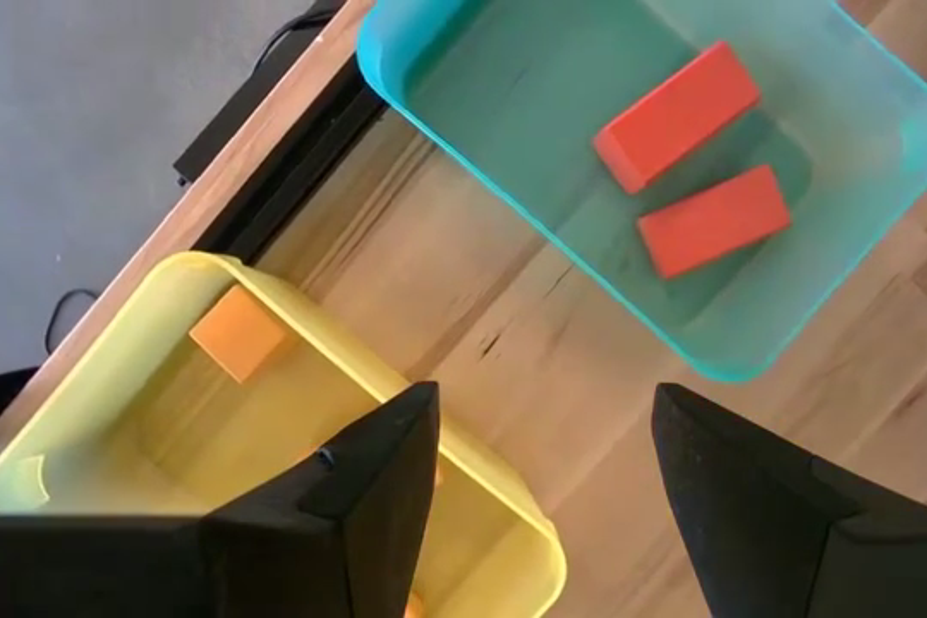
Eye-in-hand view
Which horizontal and vertical shift centers the end effector on the teal bin at pixel 510,74 in cm? Left 0.8 centimetres, up 7.2 centimetres.
From the wrist cam's point of view, where is the yellow bin at pixel 151,438 relative to the gripper's aim, horizontally and vertically in cm? Left 17.8 centimetres, down 8.9 centimetres.
The orange rectangular block at pixel 239,333, left of the hand or right of it? Left.
how much further forward from the gripper tips to the yellow bin at pixel 151,438
(in cm) About 12.8 centimetres.
How far in front of the tool tip does the orange rectangular block at pixel 239,333 sit along the gripper's pointing direction, ignoring sideways offset in cm? About 11.4 centimetres.
